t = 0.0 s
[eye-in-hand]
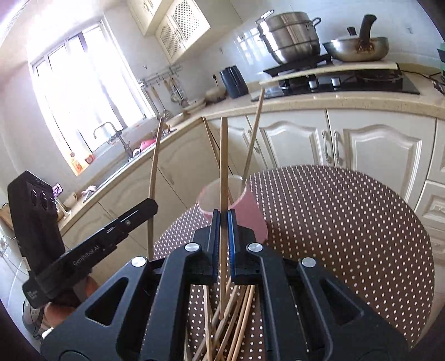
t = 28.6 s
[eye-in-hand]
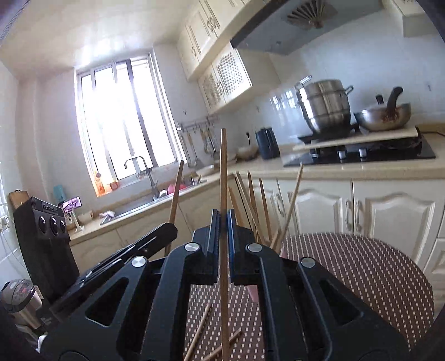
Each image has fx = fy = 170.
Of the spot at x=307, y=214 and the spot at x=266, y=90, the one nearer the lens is the spot at x=307, y=214.
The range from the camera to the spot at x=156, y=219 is 93 cm.
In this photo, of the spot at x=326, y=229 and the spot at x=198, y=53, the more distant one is the spot at x=198, y=53.
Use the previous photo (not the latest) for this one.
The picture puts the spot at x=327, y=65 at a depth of 51 cm.
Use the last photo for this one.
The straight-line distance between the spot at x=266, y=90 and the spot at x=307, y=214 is 103 cm.
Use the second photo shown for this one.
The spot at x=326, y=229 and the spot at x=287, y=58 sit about 118 cm from each other.
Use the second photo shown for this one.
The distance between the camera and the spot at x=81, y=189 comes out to 113 cm.
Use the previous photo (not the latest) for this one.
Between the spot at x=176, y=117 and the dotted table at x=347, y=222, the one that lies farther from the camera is the spot at x=176, y=117.
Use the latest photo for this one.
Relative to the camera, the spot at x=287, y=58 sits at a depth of 102 cm.
